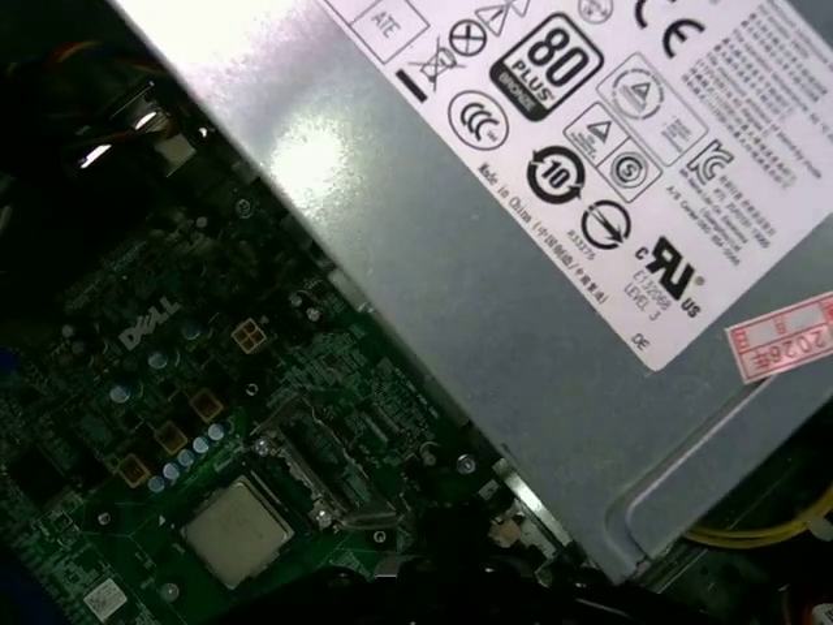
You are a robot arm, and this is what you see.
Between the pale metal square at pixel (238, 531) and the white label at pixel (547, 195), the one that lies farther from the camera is the pale metal square.
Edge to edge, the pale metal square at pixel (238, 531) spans 33 millimeters.
